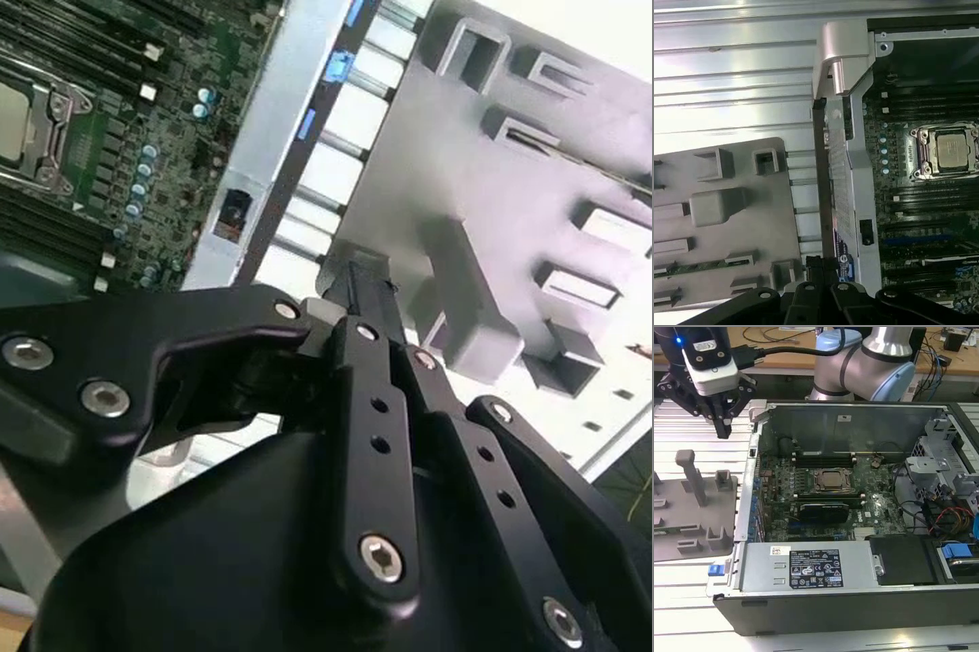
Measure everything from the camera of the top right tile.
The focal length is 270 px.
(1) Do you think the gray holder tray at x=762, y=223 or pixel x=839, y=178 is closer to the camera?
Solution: pixel x=839, y=178
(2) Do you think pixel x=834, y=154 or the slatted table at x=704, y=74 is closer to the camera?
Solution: pixel x=834, y=154
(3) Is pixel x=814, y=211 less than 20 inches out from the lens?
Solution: yes
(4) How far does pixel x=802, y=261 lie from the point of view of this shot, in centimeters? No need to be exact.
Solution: about 37 centimeters
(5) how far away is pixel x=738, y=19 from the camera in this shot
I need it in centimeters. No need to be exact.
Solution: about 38 centimeters
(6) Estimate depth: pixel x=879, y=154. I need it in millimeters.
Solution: about 363 millimeters
